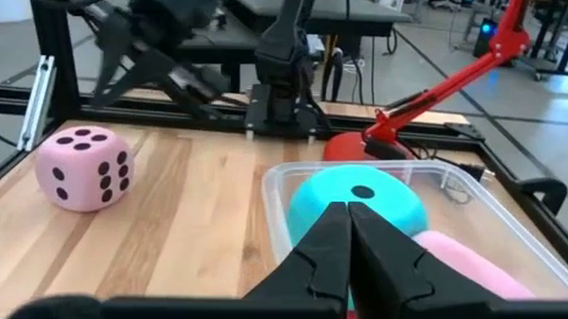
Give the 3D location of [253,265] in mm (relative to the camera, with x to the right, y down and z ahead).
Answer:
(-32, 115, 438)

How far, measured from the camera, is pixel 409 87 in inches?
128.14

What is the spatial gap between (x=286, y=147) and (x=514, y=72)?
4.51 meters

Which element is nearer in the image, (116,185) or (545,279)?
(545,279)

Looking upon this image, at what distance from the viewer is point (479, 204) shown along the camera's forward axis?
1.061 feet

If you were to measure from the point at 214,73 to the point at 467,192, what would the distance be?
0.878 ft

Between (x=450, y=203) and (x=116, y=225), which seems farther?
(x=116, y=225)

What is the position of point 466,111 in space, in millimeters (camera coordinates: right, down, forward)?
(1490, -390, 3148)

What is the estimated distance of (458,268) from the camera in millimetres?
236

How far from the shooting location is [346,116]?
29.91 inches

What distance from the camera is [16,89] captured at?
0.72 metres

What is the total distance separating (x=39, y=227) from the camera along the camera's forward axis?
46.1 centimetres

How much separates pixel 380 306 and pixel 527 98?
13.714 ft

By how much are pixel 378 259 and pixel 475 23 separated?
5898mm

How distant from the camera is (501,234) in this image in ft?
0.98

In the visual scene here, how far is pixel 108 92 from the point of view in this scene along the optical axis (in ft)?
1.21

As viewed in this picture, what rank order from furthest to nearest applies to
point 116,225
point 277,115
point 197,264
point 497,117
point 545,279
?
point 497,117
point 277,115
point 116,225
point 197,264
point 545,279

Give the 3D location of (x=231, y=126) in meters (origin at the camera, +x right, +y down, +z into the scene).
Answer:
(-0.089, -0.058, 0.696)

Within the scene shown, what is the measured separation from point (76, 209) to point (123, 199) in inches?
2.20

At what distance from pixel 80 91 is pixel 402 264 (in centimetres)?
75.7

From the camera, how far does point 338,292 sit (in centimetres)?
6.0

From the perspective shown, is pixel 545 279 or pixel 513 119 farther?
pixel 513 119

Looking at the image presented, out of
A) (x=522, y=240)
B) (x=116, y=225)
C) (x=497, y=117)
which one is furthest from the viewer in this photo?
(x=497, y=117)
